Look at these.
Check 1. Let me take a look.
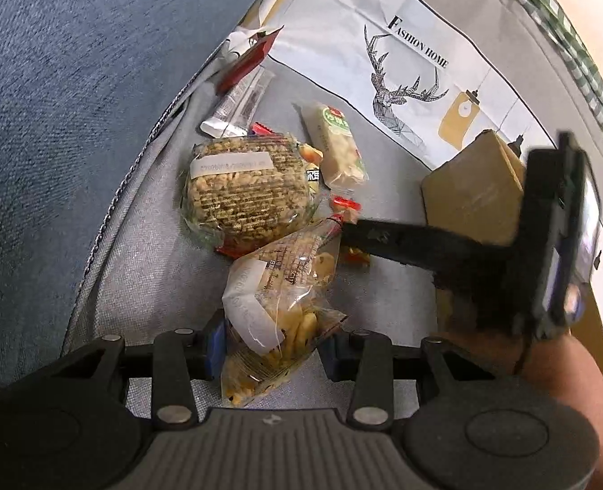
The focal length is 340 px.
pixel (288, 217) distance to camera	7.9 in
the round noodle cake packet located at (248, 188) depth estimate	7.8 in
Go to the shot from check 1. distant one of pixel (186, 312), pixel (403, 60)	Pixel (403, 60)
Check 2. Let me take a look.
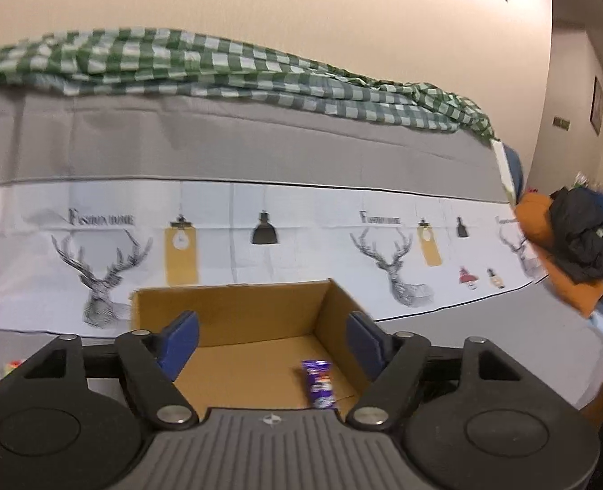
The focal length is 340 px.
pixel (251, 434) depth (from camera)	2.2 in
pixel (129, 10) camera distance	21.3 in
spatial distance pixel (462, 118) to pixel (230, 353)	38.9 in
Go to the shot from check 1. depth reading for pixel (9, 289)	2.1 in
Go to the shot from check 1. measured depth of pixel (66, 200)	2.9 in
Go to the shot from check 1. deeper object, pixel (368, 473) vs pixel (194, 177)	Pixel (194, 177)
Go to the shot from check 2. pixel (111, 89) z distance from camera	18.5 in
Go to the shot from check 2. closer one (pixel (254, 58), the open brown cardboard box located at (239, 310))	The open brown cardboard box located at (239, 310)
